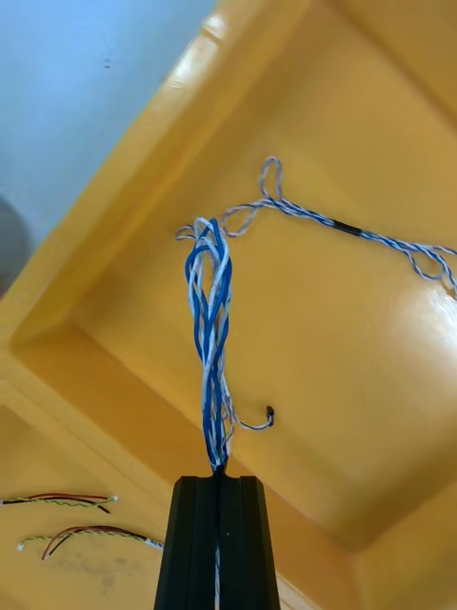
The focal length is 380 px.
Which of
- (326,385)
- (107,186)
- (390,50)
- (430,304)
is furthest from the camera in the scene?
(326,385)

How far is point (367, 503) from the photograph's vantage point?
0.955ft

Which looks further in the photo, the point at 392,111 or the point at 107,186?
the point at 392,111

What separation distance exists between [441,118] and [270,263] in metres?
0.131

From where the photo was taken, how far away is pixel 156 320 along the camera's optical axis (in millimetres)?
270

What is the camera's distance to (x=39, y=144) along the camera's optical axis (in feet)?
0.821

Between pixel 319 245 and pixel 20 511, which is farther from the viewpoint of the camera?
pixel 20 511

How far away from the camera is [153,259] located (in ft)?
0.849

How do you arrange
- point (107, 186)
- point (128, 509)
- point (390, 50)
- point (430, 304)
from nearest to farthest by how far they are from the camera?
point (107, 186), point (390, 50), point (430, 304), point (128, 509)

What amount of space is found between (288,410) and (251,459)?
0.170ft

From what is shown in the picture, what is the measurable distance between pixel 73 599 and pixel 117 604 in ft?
0.137

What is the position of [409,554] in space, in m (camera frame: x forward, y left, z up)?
(0.273, -0.139, -0.183)

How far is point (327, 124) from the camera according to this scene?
0.746ft

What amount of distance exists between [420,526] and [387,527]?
0.99 inches

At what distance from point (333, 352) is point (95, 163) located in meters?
0.207

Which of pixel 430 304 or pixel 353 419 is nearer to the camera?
pixel 430 304

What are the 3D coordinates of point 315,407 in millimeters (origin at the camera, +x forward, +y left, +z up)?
(274, -69, -75)

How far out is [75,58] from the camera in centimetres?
23.5

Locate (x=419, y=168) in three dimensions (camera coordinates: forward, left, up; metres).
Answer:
(0.227, -0.121, 0.083)

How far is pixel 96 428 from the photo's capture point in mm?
223

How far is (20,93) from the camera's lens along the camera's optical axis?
243mm

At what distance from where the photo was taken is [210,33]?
172mm

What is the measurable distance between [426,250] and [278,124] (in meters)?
0.121
